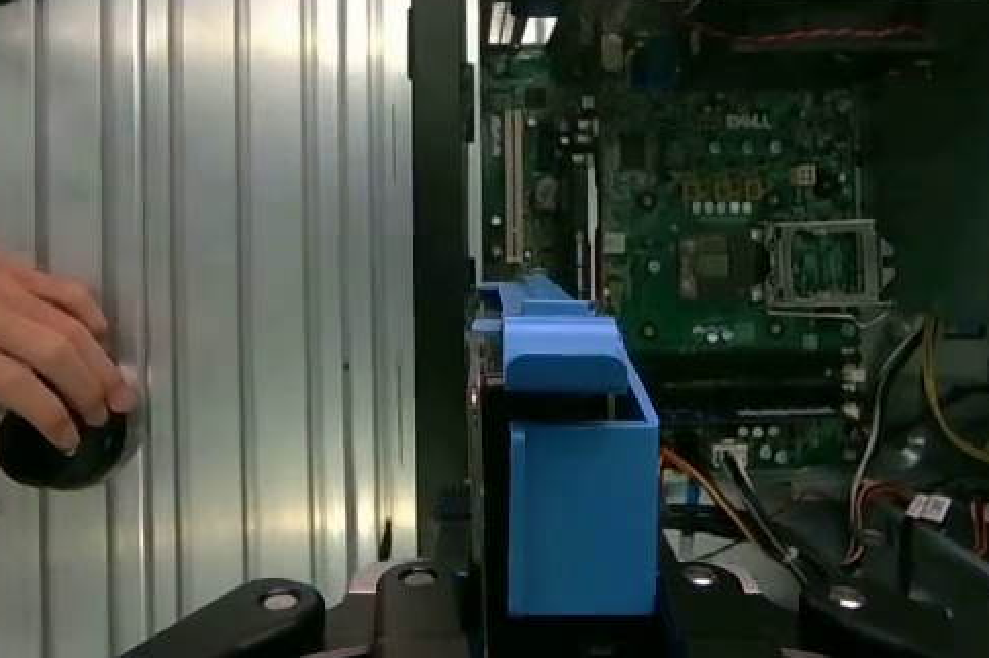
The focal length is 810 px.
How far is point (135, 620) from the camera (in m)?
0.472
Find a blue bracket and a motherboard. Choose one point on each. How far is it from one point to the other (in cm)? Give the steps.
Blue bracket: at (585, 477), depth ≈ 11.5 cm
Motherboard: at (689, 201), depth ≈ 47.1 cm
Offset in the image plane ≈ 11.1 cm
Depth offset = 47.1 − 11.5 = 35.6 cm
Distance = √(offset in the image plane² + depth offset²) = √(11.1² + 35.6²) = 37.3 cm
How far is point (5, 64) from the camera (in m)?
0.482
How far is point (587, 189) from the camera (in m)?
0.400
